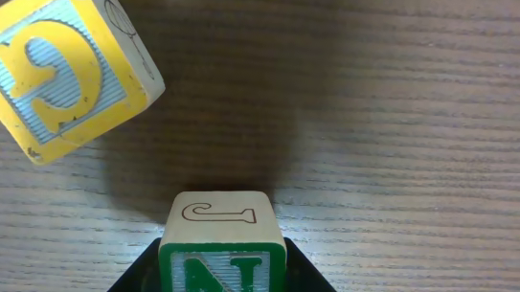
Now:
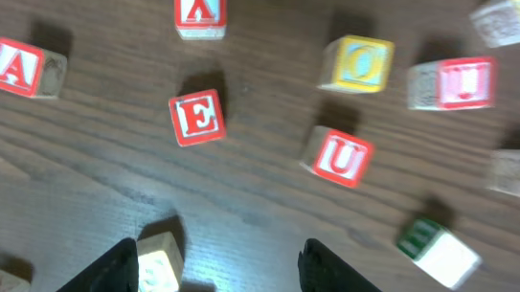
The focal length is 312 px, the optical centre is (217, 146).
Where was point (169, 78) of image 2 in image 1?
out of view
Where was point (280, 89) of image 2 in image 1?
out of view
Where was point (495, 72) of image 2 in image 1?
out of view
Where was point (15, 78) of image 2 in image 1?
out of view
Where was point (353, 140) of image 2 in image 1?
out of view
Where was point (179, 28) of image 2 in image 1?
out of view
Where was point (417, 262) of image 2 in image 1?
out of view
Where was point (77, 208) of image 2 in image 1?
out of view
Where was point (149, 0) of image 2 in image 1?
out of view
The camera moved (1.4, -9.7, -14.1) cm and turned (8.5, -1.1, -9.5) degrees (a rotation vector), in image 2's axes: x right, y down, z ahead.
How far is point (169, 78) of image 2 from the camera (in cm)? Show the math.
In image 1: out of view, so can't triangulate
Depth by eye ≈ 21.7 cm
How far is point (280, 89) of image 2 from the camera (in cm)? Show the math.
In image 1: out of view, so can't triangulate
Depth by eye ≈ 21.7 cm
